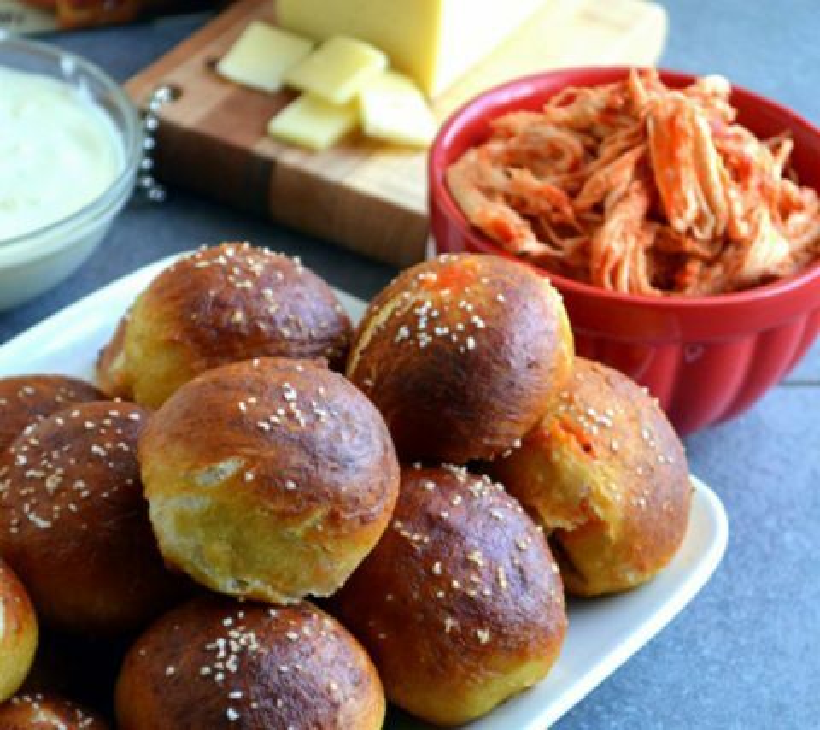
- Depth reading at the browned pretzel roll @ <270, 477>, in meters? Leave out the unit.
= 0.43
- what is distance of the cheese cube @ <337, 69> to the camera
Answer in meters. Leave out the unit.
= 0.69
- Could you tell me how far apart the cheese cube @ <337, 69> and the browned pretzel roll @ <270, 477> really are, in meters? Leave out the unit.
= 0.28
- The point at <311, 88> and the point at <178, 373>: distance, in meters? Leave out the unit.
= 0.21
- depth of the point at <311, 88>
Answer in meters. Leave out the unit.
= 0.68
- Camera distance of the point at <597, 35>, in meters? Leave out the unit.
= 0.75
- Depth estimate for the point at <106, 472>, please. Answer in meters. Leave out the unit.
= 0.46
